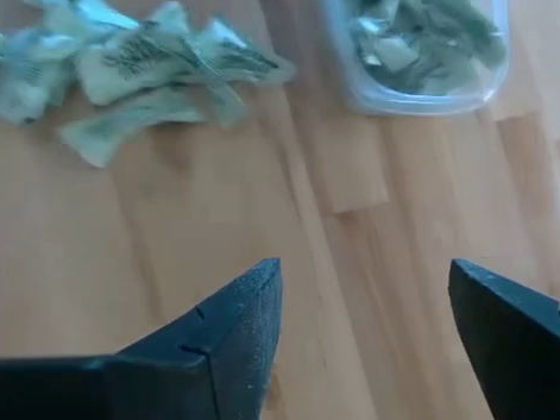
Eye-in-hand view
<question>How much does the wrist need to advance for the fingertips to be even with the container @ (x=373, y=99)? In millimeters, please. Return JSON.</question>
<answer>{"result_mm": 98}</answer>
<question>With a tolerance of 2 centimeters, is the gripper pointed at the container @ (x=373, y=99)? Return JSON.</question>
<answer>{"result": false}</answer>
